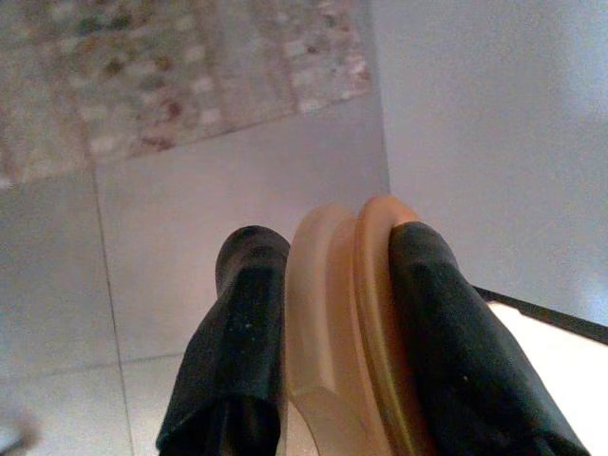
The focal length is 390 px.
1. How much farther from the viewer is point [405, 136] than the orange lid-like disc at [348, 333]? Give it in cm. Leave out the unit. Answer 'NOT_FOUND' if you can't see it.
59.7
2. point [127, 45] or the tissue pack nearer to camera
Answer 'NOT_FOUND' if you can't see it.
NOT_FOUND
